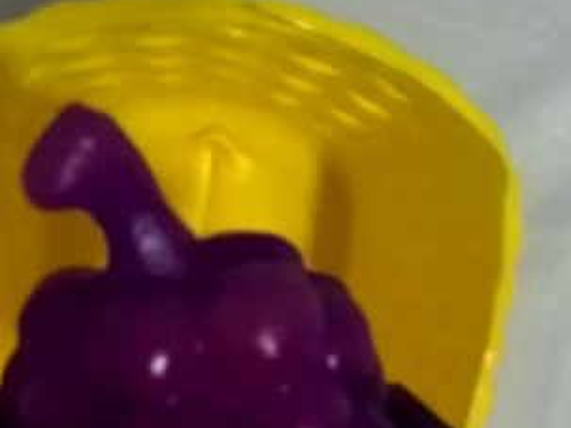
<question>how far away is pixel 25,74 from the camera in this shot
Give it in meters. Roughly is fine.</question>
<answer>0.22 meters</answer>
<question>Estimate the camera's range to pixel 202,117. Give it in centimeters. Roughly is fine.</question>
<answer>30 centimeters</answer>
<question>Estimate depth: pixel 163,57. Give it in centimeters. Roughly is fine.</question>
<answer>24 centimeters</answer>
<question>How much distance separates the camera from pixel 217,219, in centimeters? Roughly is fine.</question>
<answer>31 centimeters</answer>
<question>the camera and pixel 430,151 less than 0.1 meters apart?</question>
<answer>no</answer>
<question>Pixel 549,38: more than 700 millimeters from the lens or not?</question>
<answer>no</answer>
